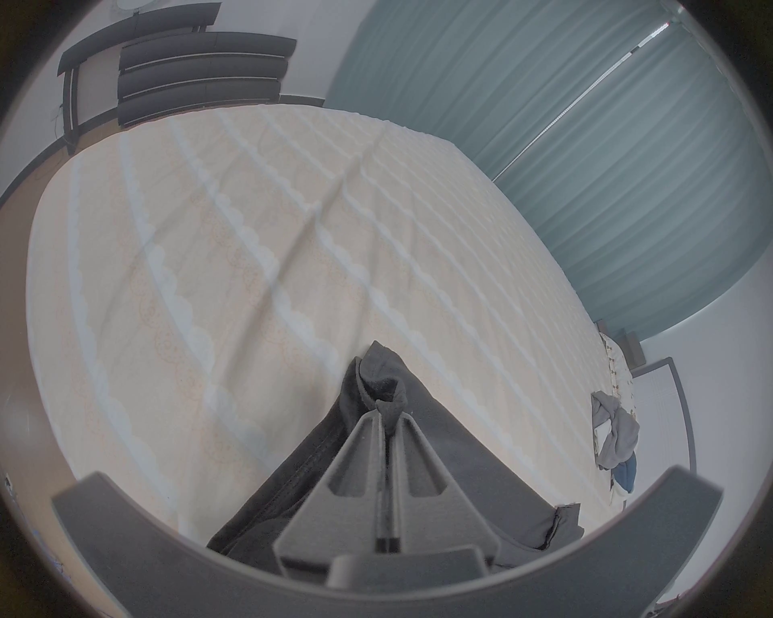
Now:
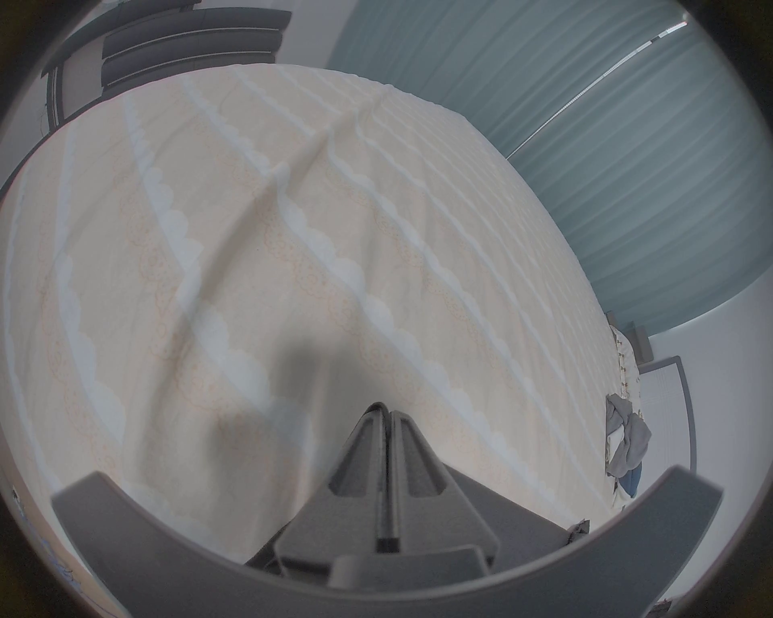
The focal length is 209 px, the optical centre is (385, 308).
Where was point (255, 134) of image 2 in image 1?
[290, 175]
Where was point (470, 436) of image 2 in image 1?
[445, 387]
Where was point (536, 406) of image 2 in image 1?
[505, 379]
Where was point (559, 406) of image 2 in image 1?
[531, 386]
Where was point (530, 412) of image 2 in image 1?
[499, 383]
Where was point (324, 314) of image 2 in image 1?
[346, 295]
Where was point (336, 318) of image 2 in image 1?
[353, 298]
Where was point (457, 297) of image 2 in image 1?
[434, 292]
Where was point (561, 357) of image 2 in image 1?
[533, 347]
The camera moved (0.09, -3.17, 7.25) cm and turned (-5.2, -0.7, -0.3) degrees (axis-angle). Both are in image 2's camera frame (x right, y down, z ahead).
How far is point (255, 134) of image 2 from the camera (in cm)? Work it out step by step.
Same point in image 1: (290, 175)
Lens distortion: too large to triangulate
Depth ~ 13.2 cm
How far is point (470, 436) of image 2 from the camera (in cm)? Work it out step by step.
Same point in image 1: (445, 387)
Lens distortion: too large to triangulate
Depth ~ 12.9 cm
